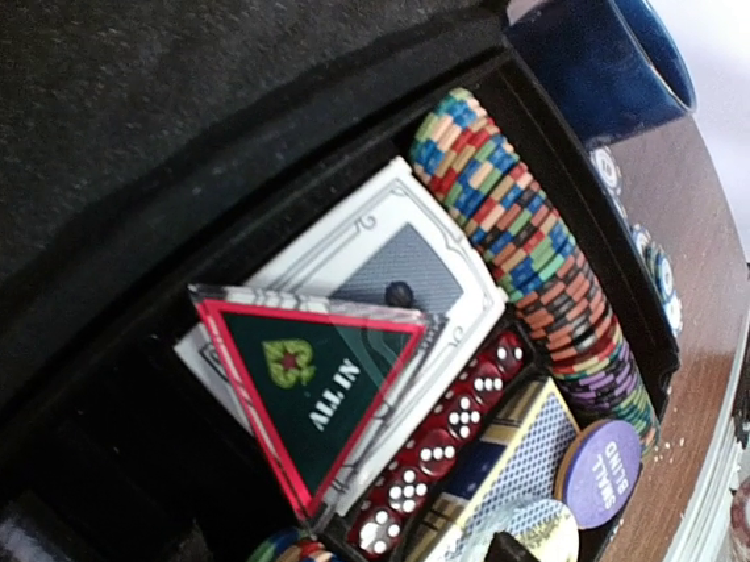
Prompt: If a perception system reported the purple disc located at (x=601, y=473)'s side relative to the gripper in the camera view with left and right swapped by a bug, which side would it report, left or right?
Response: left

Prompt: Would turning the camera right reduce the error in centring the purple disc?
Response: yes

Prompt: For someone facing the lens head-on, which arm, right or left, would have to reach across their body to touch the dark blue cup?
Response: right

